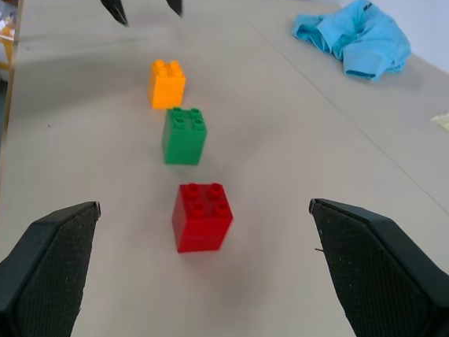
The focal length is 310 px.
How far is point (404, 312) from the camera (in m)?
0.062
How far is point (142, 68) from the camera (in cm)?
38.4
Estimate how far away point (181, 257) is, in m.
0.213
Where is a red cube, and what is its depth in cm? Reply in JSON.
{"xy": [201, 212], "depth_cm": 19.3}
